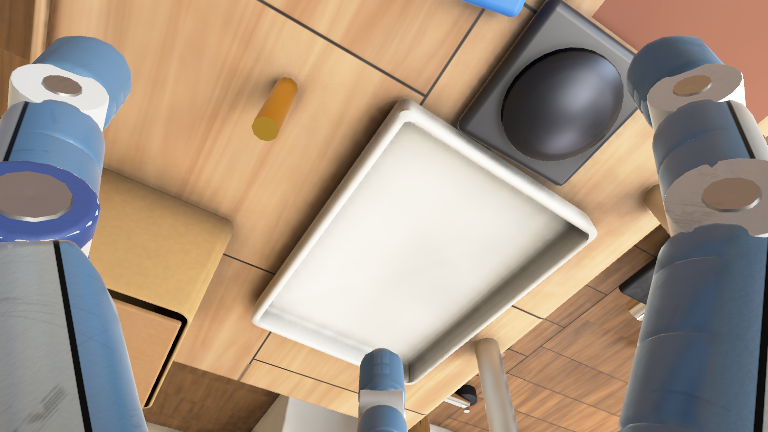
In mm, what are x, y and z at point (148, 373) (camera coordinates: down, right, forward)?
(132, -198, 366)

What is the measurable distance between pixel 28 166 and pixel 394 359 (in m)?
0.141

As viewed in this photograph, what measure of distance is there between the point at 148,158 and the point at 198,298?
0.453ft

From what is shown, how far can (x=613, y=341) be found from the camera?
1.790 meters

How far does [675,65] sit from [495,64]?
0.256 meters

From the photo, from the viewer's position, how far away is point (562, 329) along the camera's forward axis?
5.741 feet

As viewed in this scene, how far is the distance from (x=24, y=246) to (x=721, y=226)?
0.098m

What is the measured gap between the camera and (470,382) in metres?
1.980

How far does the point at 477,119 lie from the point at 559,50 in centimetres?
7.5

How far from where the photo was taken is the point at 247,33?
325 millimetres

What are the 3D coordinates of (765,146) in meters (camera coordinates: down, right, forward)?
(-0.012, 0.065, 0.074)

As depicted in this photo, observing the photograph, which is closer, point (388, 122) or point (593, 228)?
point (388, 122)

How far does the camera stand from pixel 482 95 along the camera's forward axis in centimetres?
33.8

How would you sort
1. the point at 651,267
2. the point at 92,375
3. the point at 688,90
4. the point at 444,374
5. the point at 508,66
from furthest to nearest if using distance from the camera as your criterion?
the point at 651,267
the point at 444,374
the point at 508,66
the point at 688,90
the point at 92,375

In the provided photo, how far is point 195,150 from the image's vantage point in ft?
1.260

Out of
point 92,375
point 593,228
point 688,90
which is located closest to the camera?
point 92,375

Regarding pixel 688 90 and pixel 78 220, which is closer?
pixel 78 220

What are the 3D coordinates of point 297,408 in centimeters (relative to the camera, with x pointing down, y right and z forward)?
(83.3, -37.5, 188.8)

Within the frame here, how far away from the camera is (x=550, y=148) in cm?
34.3

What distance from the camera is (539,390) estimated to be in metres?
2.010

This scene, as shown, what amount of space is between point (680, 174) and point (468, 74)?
284 millimetres

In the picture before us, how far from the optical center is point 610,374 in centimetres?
192.8
